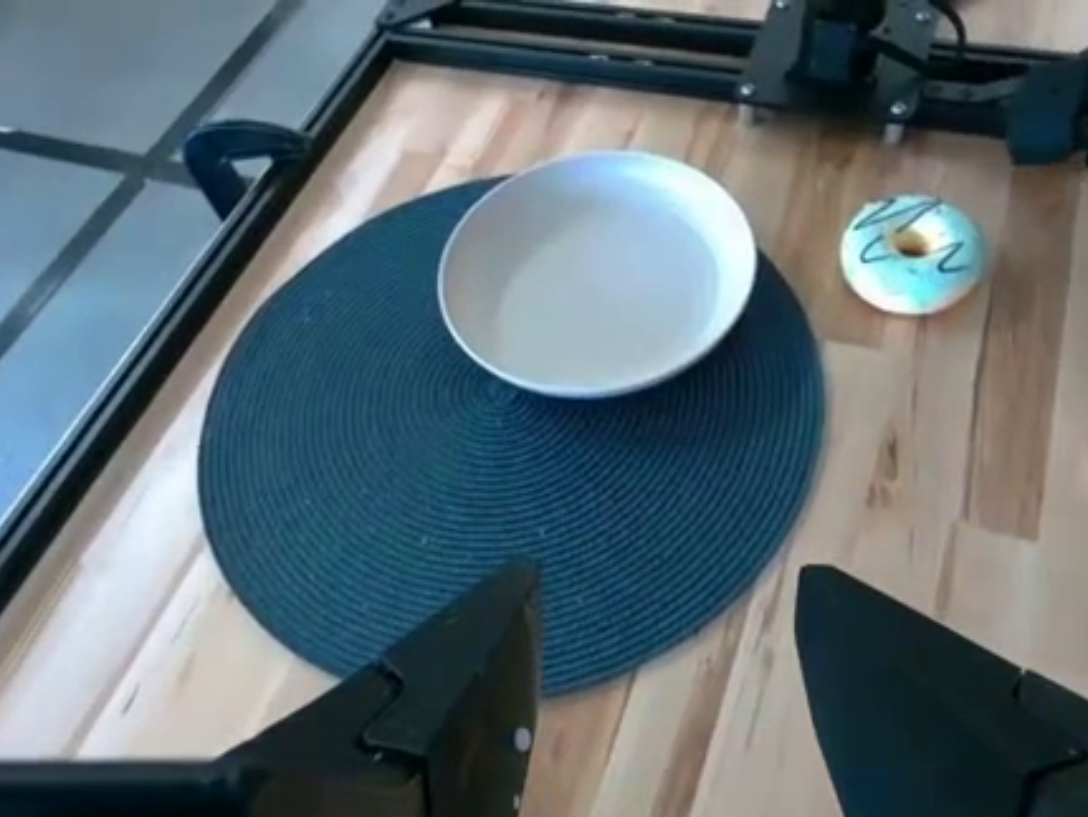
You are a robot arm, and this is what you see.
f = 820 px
Q: Taking max over x of the image's centre point and the white iced donut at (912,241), which would be picked, the centre or the object?
A: the object
Q: For someone facing the lens head-on, which arm, right or left, would have to reach across their body to touch the white iced donut?
A: right
